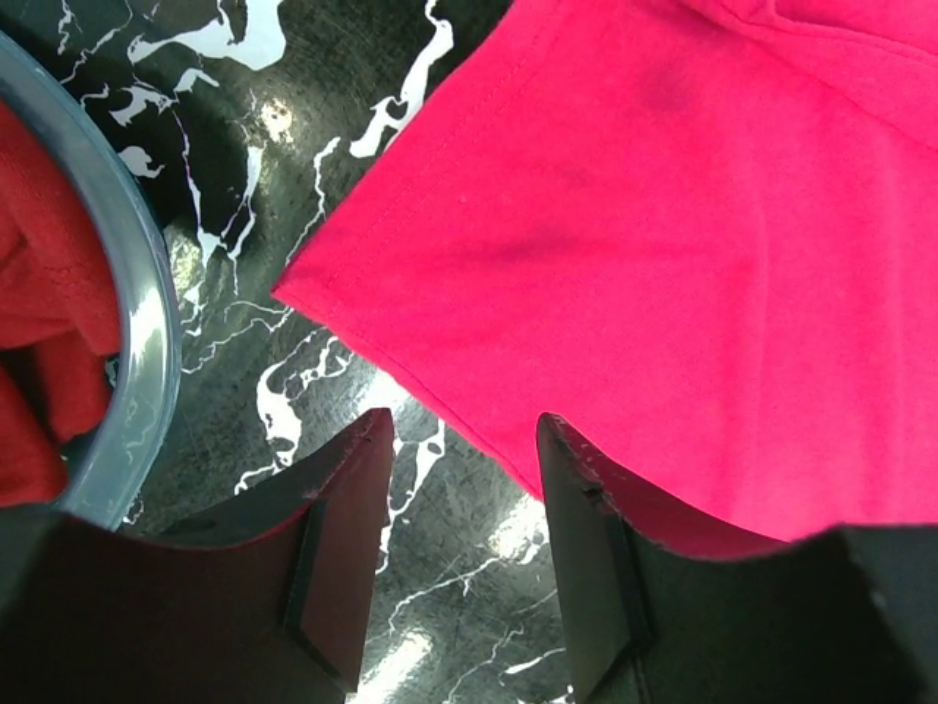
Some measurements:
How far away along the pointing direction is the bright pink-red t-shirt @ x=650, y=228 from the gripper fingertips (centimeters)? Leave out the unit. 9.3
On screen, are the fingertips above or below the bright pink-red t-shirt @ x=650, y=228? below
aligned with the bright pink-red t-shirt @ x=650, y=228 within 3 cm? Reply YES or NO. NO
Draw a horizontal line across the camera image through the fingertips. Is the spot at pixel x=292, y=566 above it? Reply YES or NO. NO
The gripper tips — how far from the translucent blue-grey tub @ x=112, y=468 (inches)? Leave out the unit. 3.5
